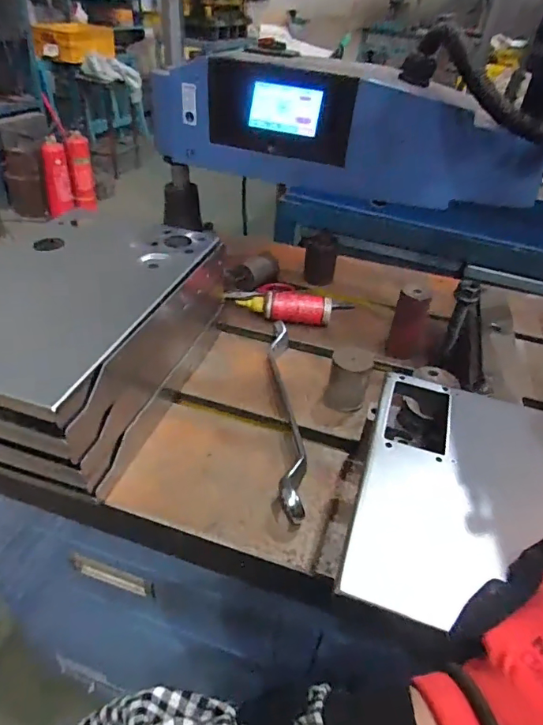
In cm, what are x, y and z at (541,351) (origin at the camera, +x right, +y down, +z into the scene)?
(37.9, -1.5, 66.2)

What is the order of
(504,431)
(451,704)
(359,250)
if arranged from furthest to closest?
(359,250) > (504,431) > (451,704)

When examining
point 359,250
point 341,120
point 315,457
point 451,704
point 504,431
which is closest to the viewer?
point 451,704

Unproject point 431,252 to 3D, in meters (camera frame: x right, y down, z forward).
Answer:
(0.430, -0.296, 1.268)

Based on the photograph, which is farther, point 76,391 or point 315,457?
point 315,457

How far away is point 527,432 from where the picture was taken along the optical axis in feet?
1.207

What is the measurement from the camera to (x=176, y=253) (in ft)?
1.714

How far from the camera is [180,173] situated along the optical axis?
778 millimetres

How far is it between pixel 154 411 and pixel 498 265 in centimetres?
103.7

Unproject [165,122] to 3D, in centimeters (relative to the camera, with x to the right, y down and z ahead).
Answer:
(-15.6, -35.2, 69.2)

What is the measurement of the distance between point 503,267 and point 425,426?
37.81 inches

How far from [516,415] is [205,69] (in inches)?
22.20

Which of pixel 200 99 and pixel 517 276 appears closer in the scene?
pixel 200 99

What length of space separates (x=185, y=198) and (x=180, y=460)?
50.3 centimetres

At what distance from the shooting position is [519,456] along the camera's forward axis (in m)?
0.349

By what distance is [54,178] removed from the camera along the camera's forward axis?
2.530 m

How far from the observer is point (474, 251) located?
1.182 m

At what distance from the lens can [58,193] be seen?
2.552 meters

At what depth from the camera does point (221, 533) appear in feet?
1.397

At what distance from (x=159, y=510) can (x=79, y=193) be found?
8.609 ft

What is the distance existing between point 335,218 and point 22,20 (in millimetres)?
2014

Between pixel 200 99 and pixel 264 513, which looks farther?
pixel 200 99

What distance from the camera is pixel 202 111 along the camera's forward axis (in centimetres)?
64.7
